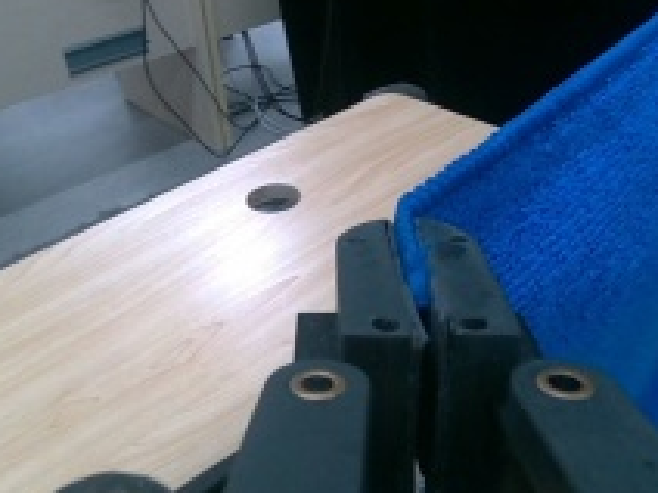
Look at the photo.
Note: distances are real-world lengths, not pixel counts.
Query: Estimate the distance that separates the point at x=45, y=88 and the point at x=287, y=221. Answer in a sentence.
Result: It comes to 119 centimeters.
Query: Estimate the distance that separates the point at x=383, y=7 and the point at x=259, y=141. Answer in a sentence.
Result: It comes to 54 centimeters.
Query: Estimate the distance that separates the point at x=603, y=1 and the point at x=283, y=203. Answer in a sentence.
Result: It comes to 92 centimeters.
